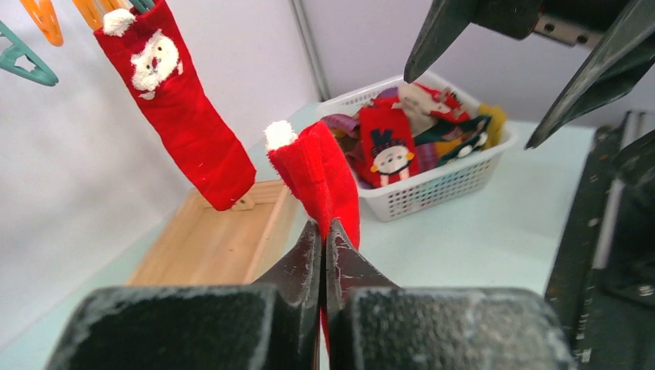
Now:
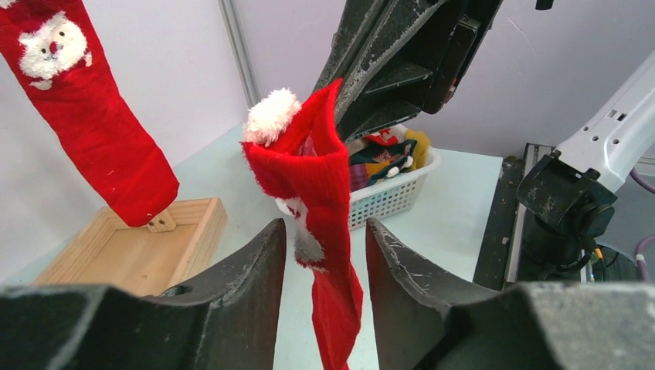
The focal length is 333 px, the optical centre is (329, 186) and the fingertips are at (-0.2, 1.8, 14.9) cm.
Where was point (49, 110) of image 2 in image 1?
[153, 116]
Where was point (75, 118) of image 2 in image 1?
[172, 120]
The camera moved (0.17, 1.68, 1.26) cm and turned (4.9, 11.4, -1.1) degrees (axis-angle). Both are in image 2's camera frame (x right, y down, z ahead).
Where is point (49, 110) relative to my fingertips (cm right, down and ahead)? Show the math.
In image 1: (153, 116)
Lens distortion: small
Without the rotation = (153, 116) rotated by (-4.9, -11.4, 1.1) degrees = (62, 133)
Disparity in y = 133 - 110 = 23 px
Pixels from centre = 133 - 186 = -53 px
Depth = (focal length * move down - pixels from centre * move ahead) / disparity = (333 * 1.68 - (-53) * 1.26) / 23 = (559.44 - (-66.78)) / 23 = 626.22 / 23 = 27.2 cm
Right of the camera: about -23.2 cm
Down from the camera: about -6.3 cm
Offset = (right, down, depth) - fingertips = (-23.2, -6.3, 27.2) - (-0.2, 1.8, 14.9) = (-23.0, -8.1, 12.3) cm
Is that point where the fingertips would close? no
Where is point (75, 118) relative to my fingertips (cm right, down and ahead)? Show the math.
In image 1: (172, 120)
Lens distortion: small
Without the rotation = (172, 120) rotated by (-4.9, -11.4, 1.1) degrees = (86, 139)
Disparity in y = 139 - 118 = 21 px
Pixels from centre = 139 - 186 = -47 px
Depth = (focal length * move down - pixels from centre * move ahead) / disparity = (333 * 1.68 - (-47) * 1.26) / 21 = (559.44 - (-59.22)) / 21 = 618.66 / 21 = 29.5 cm
Right of the camera: about -22.8 cm
Down from the camera: about -6.1 cm
Offset = (right, down, depth) - fingertips = (-22.8, -6.1, 29.5) - (-0.2, 1.8, 14.9) = (-22.6, -7.9, 14.6) cm
Is that point where the fingertips would close? no
